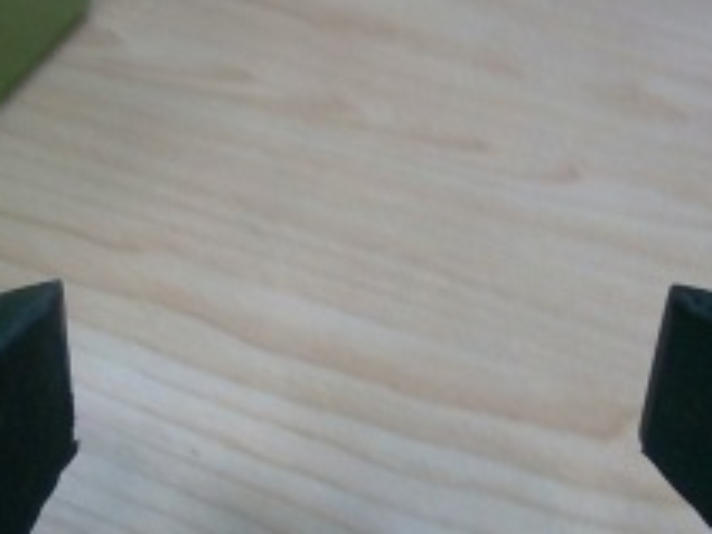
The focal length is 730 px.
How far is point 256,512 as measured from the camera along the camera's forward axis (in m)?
0.146

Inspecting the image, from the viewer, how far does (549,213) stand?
0.787 feet

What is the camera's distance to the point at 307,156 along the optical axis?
0.762 feet

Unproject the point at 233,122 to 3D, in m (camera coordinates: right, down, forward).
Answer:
(-0.040, -0.047, 0.236)

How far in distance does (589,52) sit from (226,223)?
203 millimetres

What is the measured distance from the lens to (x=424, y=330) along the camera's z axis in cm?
19.2

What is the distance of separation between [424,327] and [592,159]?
0.371ft

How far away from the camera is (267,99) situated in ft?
0.822

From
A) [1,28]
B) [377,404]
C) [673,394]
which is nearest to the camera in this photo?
[673,394]

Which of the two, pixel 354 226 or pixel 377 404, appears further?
pixel 354 226

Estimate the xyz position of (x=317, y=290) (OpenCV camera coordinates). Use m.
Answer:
(-0.011, 0.006, 0.193)

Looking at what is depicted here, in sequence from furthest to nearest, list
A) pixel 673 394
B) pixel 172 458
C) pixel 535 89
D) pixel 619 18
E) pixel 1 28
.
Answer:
pixel 619 18, pixel 535 89, pixel 1 28, pixel 172 458, pixel 673 394

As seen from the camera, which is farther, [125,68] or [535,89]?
[535,89]

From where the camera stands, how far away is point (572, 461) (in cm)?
17.4

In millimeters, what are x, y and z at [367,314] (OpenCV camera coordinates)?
(3, 12, 192)

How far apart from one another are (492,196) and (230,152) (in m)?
0.084

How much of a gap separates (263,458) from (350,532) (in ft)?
0.078

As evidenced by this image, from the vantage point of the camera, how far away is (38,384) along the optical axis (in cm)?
7.6

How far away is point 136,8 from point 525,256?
17.2cm

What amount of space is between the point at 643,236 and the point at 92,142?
0.572 feet

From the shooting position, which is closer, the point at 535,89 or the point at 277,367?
the point at 277,367

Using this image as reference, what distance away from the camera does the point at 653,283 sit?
0.742ft

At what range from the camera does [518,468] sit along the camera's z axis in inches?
6.65
